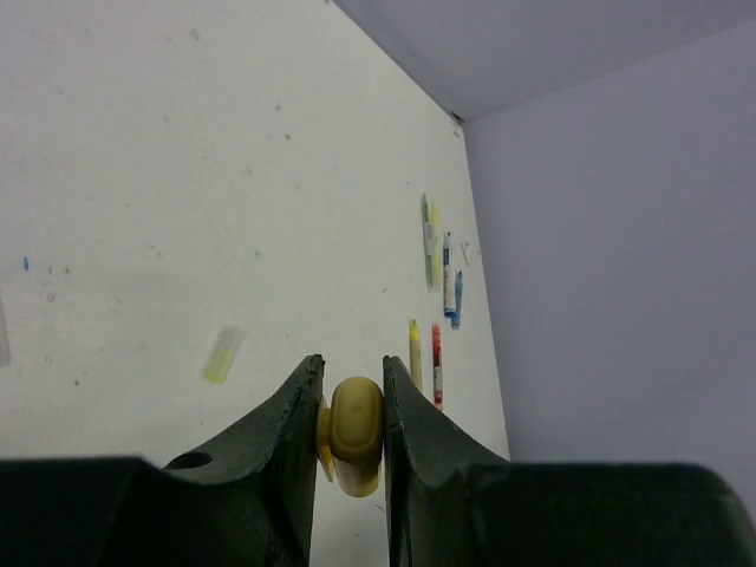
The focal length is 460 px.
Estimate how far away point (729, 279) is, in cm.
71.1
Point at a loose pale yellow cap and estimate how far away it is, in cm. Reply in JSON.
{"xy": [222, 353], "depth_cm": 31.7}
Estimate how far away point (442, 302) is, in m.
0.665
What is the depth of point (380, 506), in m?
0.451
